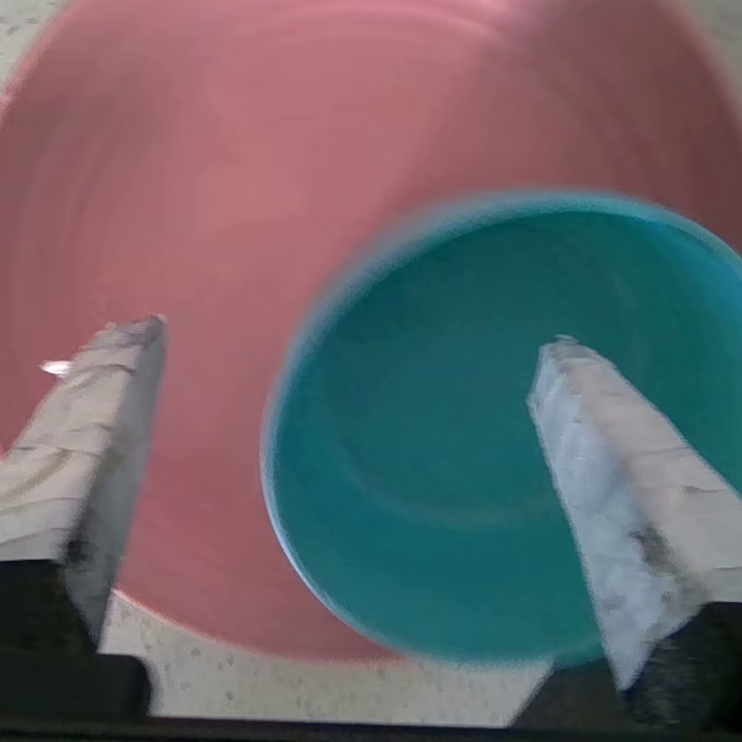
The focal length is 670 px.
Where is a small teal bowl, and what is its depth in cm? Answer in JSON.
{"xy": [449, 453], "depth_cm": 19.7}
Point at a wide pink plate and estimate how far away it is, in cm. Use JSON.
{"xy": [202, 206], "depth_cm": 17.5}
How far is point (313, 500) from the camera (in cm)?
17.8
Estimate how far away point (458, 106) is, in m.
0.173
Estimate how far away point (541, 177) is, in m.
0.178
